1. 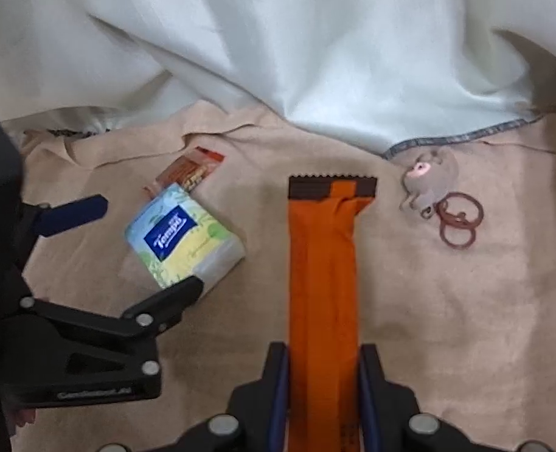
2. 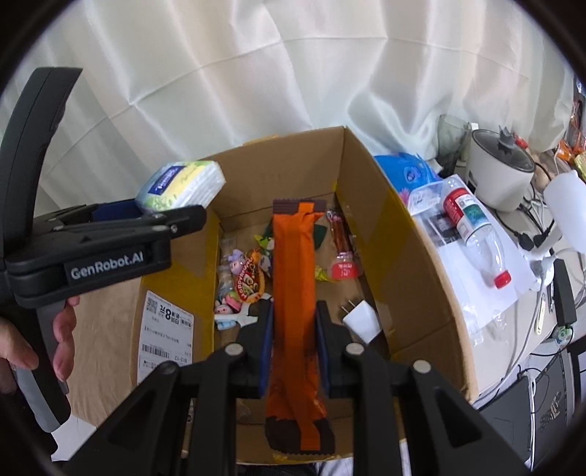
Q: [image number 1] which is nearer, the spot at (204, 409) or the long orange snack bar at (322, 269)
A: long orange snack bar at (322, 269)
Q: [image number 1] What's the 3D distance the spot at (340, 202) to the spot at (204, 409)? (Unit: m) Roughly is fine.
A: 0.14
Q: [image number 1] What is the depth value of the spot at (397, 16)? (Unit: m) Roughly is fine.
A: 0.22
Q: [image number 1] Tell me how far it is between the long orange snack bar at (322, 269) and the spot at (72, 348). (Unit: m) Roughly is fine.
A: 0.10
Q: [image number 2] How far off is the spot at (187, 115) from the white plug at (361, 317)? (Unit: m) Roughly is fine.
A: 0.37
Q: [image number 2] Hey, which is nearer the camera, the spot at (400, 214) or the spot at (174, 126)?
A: spot at (400, 214)
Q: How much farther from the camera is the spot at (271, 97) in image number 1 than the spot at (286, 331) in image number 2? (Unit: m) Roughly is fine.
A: 0.17
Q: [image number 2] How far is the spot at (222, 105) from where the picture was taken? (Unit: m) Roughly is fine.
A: 0.29
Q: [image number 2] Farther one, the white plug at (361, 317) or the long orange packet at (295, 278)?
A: white plug
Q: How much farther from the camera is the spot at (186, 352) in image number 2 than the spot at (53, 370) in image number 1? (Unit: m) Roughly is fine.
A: 0.10
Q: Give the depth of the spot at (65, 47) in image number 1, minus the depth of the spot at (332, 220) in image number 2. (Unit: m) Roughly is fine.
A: -0.13
